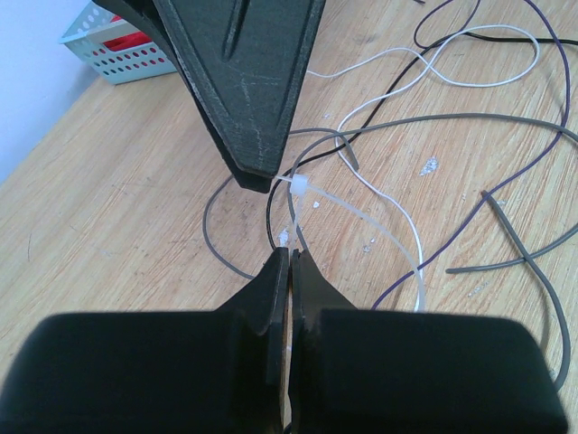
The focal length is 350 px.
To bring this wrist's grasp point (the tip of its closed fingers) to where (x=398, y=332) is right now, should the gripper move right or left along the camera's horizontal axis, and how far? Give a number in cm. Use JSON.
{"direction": "right", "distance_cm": 1.6}

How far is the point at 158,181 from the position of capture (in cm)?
35.8

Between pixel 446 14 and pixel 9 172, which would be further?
pixel 9 172

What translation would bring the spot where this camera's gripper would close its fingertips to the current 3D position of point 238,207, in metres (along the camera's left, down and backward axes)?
(0.037, -0.027, -0.150)

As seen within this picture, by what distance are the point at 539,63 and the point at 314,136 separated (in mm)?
177

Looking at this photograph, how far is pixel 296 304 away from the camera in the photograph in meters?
0.086

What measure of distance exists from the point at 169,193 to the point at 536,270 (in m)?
0.297

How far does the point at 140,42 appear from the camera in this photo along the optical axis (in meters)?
0.427

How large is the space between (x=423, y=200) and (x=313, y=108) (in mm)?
143

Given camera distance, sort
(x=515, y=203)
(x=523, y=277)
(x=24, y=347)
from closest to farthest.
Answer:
(x=24, y=347)
(x=523, y=277)
(x=515, y=203)

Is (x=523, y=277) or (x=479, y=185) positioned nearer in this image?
(x=523, y=277)

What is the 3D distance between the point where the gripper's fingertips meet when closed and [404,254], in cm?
11.1

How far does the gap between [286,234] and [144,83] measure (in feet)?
1.134

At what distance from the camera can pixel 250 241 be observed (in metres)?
0.277

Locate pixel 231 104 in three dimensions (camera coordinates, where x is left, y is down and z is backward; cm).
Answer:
(1.7, -3.3, -10.3)

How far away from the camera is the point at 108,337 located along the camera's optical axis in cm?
3.3

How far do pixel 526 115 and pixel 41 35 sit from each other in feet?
2.064

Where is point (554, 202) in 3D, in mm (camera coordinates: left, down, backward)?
(-158, -9, -208)

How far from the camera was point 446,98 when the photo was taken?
0.277 metres

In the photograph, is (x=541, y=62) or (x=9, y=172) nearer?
(x=541, y=62)

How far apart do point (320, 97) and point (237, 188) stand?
0.116 m

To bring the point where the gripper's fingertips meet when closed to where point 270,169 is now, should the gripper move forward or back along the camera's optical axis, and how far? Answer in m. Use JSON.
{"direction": "back", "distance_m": 0.044}

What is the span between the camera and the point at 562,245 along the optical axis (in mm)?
196

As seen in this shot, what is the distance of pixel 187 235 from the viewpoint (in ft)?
1.001

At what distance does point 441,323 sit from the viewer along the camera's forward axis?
0.033 m

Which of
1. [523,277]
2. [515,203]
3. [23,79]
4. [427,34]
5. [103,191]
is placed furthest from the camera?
[23,79]

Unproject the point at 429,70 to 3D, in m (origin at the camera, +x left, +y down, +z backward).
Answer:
(-0.119, -0.125, -0.298)
